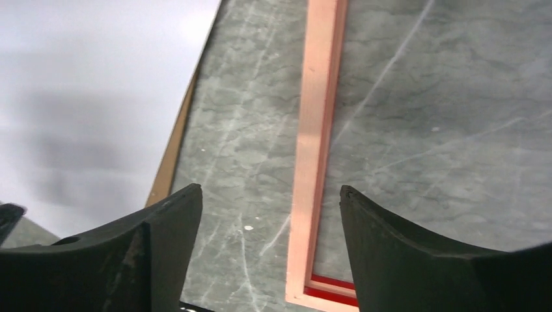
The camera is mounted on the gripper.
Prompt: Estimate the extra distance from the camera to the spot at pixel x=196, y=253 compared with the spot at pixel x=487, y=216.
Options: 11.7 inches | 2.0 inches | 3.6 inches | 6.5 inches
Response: 3.6 inches

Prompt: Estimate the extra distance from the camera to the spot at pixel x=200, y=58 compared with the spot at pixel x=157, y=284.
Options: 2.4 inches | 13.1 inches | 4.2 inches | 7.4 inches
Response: 4.2 inches

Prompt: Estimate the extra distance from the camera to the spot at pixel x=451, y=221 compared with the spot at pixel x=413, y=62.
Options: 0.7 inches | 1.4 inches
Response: 1.4 inches

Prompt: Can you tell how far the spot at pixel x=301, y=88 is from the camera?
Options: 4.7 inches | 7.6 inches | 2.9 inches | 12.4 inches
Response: 7.6 inches

